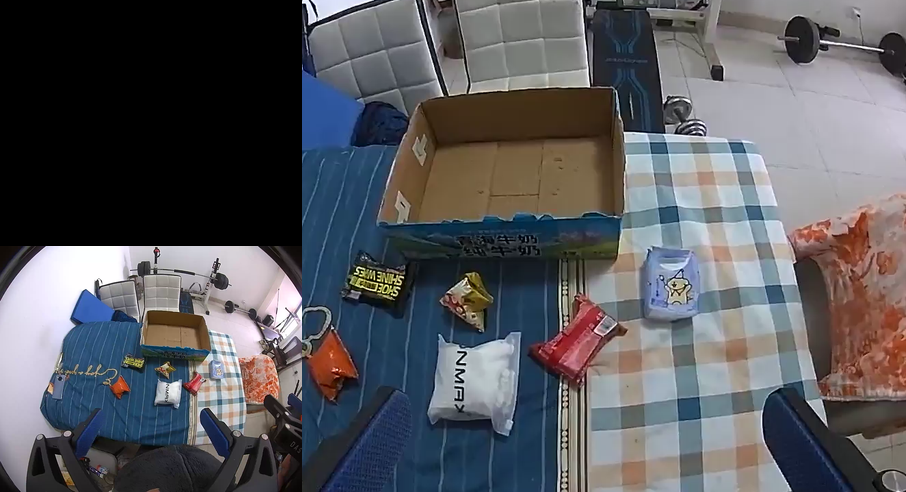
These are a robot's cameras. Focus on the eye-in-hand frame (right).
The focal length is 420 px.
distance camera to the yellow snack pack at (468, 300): 20.7 inches
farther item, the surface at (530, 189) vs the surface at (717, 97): the surface at (717, 97)
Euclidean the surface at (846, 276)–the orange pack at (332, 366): 34.5 inches
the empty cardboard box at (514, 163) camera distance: 27.2 inches
